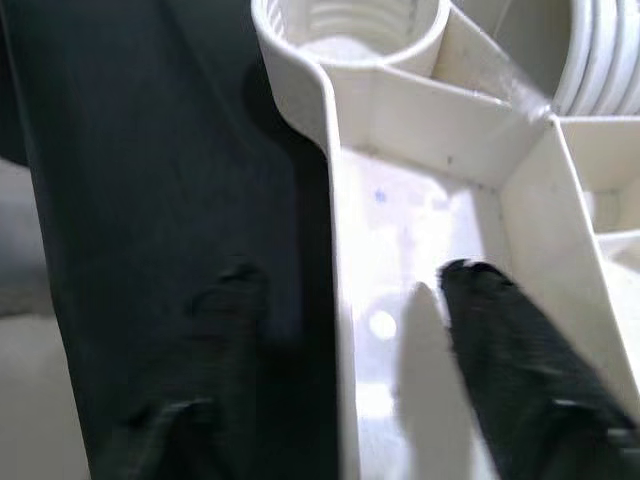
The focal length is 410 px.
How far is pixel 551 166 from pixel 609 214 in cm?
5.3

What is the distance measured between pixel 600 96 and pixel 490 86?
0.037m

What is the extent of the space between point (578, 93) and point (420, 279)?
0.080 meters

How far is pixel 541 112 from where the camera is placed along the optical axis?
4.87 inches

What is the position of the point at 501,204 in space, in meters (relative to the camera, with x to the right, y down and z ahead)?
(0.067, -0.012, 0.152)

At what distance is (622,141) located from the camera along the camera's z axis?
137 millimetres

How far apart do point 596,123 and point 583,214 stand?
0.127ft

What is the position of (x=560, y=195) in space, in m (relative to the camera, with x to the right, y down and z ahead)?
(0.074, -0.013, 0.127)

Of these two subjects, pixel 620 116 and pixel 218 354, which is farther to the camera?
pixel 620 116

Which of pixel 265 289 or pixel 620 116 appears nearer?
pixel 265 289

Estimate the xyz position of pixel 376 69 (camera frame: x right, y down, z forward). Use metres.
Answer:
(0.018, -0.055, 0.135)

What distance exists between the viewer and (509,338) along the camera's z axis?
0.227 ft

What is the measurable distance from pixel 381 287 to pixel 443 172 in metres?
0.053

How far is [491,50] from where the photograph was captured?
0.423 ft

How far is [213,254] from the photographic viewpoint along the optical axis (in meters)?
0.134

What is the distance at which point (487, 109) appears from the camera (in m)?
0.122

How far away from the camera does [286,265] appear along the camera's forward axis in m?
0.126

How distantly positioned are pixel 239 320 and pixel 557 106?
135 millimetres

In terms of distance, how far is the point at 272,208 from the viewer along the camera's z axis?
0.143m

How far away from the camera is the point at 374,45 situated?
17.4 cm
